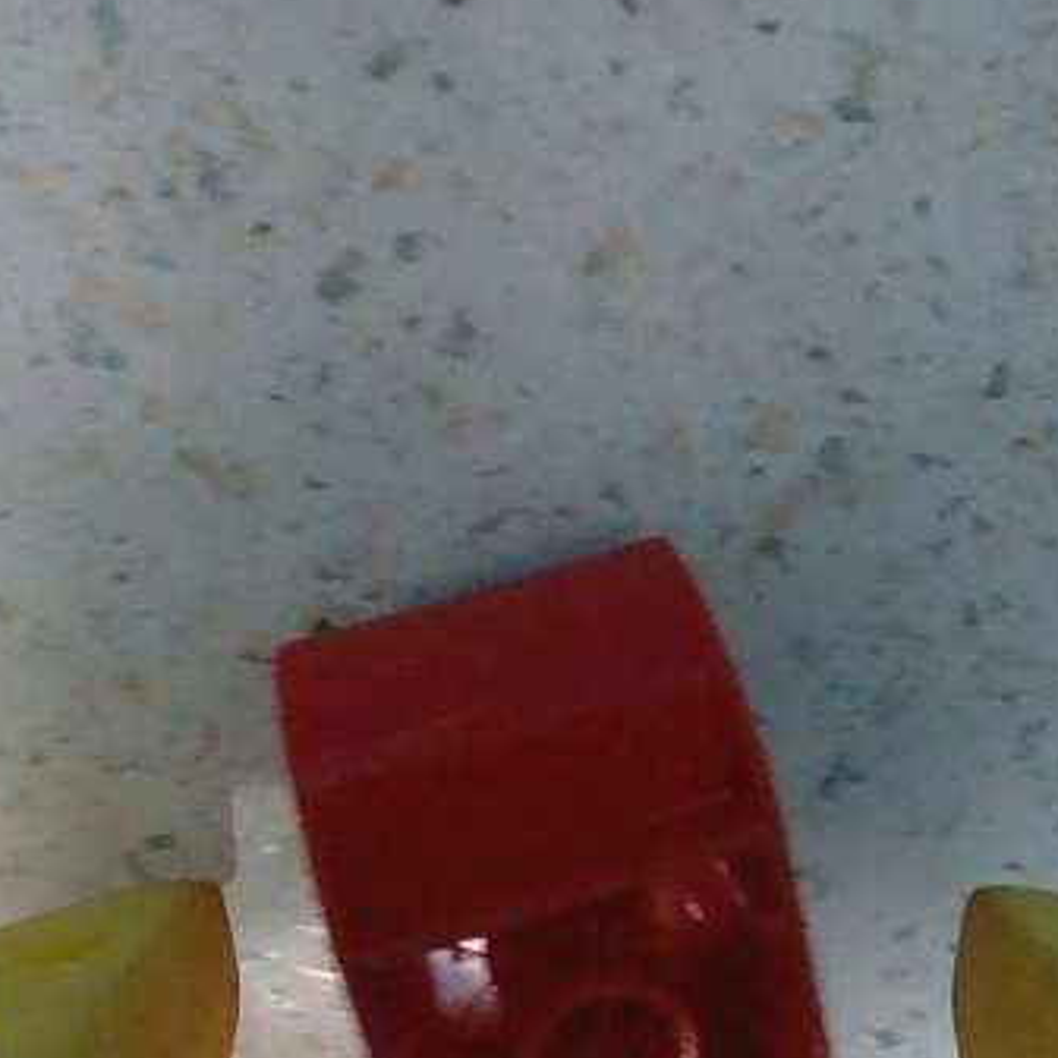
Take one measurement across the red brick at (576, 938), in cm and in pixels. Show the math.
True size ≈ 3.2 cm
Opposite edges: (355, 1004), (793, 875)
Size in pixels = √((793 − 355)² + (1004 − 875)²) = 457 px
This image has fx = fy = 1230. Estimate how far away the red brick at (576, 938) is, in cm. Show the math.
Depth = focal length × true size / size in pixels = 1230 × 3.2 / 457 = 8.6 cm
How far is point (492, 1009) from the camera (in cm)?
8.8
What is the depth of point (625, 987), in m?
0.087
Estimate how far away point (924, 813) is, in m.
0.112
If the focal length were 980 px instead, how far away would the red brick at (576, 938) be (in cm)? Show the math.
Depth = focal length × true size / size in pixels = 980 × 3.2 / 457 = 6.9 cm
